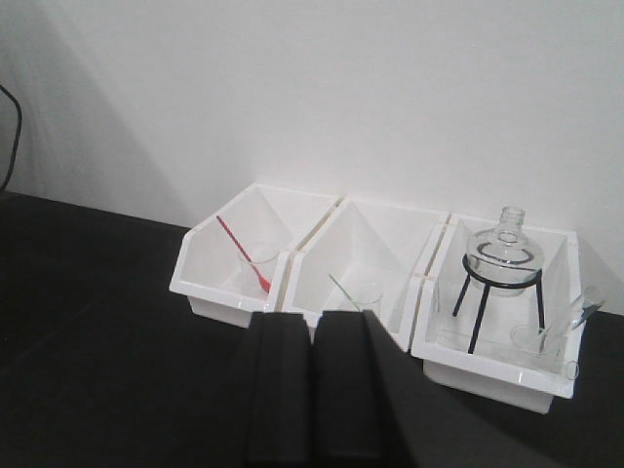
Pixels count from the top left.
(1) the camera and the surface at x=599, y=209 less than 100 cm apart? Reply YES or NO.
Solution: YES
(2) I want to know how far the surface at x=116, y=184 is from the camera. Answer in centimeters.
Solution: 91.6
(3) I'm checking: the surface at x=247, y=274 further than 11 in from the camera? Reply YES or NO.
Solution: YES
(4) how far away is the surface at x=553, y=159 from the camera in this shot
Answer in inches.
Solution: 23.5
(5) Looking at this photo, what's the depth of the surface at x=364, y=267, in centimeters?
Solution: 74.9
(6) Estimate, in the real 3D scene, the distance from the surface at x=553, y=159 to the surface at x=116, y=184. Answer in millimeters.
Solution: 740
